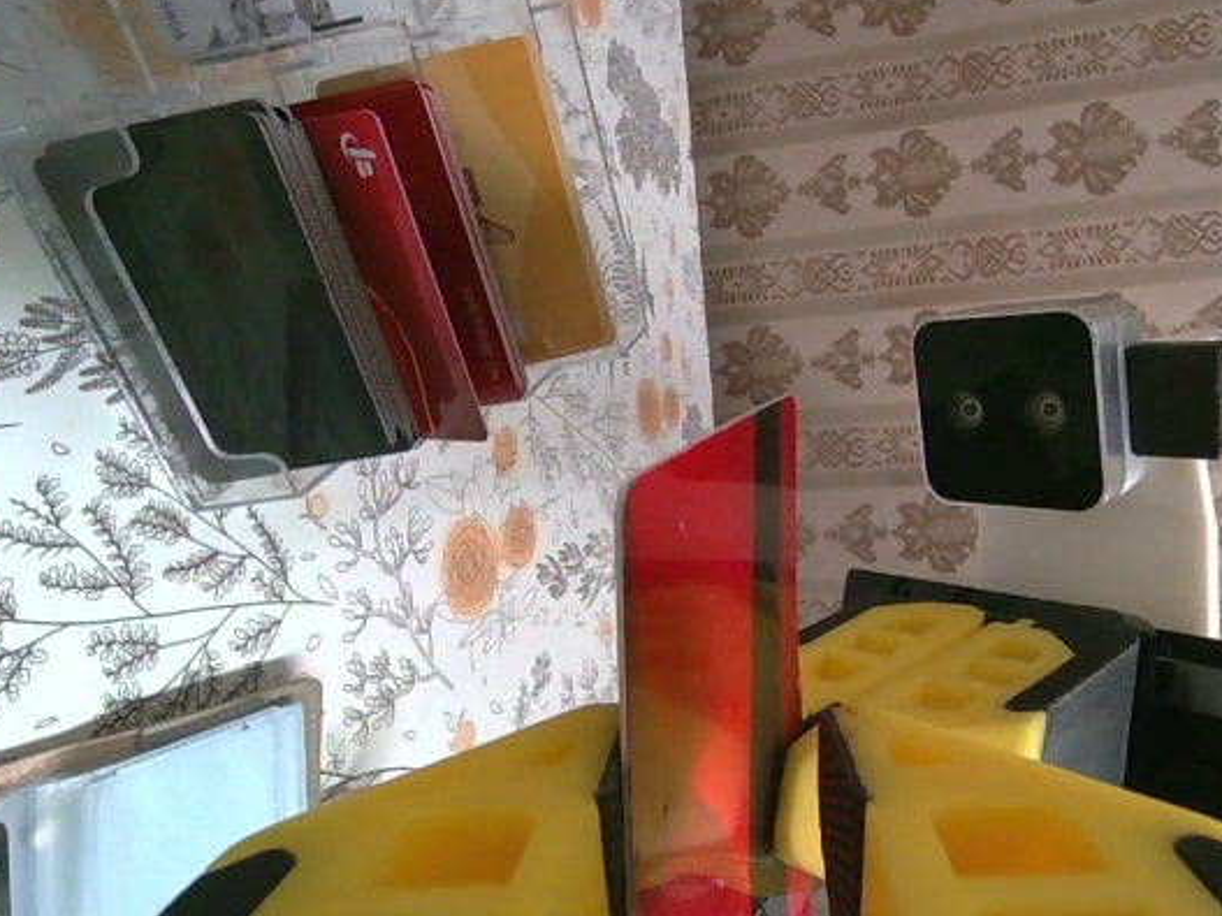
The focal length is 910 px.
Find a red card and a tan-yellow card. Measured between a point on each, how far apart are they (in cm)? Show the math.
Red card: at (351, 147), depth ≈ 20.9 cm
Tan-yellow card: at (490, 84), depth ≈ 23.1 cm
Offset in the image plane ≈ 3.5 cm
Depth offset = 23.1 − 20.9 = 2.2 cm
Distance = √(offset in the image plane² + depth offset²) = √(3.5² + 2.2²) = 4.1 cm
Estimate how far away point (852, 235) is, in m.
0.721
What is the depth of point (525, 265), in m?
0.252
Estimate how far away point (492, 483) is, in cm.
38.1
